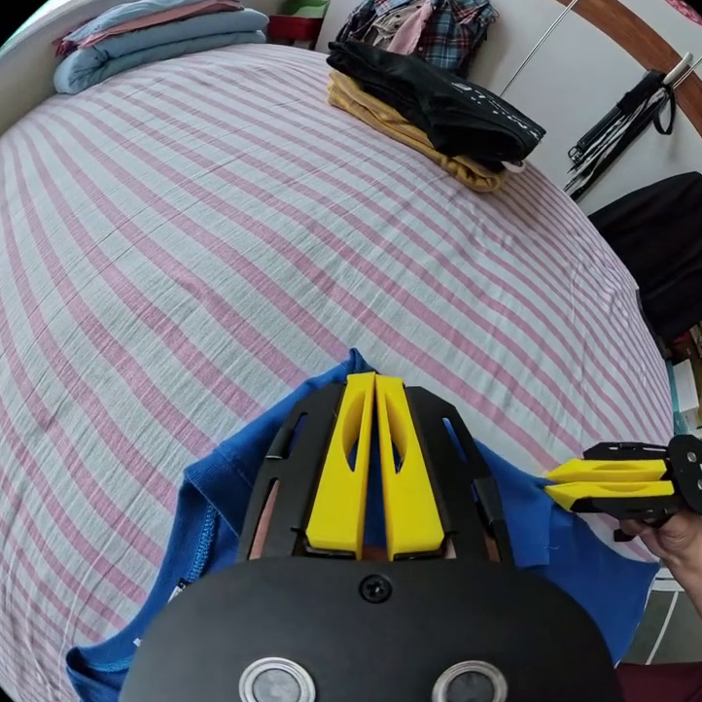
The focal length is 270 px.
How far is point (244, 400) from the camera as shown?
183 mm

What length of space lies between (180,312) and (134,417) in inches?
3.37

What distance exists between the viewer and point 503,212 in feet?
1.243

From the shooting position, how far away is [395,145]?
1.219 feet

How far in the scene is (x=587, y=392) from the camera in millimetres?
285

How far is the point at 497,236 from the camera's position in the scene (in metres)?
0.346

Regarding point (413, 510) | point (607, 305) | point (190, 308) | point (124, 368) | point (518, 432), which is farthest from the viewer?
point (607, 305)

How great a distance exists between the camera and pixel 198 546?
12.9 cm

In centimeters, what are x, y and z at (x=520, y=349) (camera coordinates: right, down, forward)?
(19.0, -0.5, 27.2)

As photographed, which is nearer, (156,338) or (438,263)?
(156,338)

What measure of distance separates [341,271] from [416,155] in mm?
298

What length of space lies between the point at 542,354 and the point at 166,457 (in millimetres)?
382

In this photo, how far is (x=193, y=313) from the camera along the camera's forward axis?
0.193m

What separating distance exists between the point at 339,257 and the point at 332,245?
15 mm

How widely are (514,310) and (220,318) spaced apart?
313 mm

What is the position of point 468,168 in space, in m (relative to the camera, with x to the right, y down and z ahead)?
(0.181, -0.295, 0.361)

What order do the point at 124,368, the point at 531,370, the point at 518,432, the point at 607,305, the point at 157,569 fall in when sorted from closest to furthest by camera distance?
the point at 157,569 < the point at 124,368 < the point at 518,432 < the point at 531,370 < the point at 607,305

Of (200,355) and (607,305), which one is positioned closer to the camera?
(200,355)

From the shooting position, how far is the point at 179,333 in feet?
0.607

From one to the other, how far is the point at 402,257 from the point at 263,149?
23.6 cm

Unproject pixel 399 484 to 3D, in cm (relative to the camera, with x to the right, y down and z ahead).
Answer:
(1.4, 3.8, 7.2)

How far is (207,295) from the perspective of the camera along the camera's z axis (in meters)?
0.202

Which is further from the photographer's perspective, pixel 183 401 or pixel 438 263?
pixel 438 263
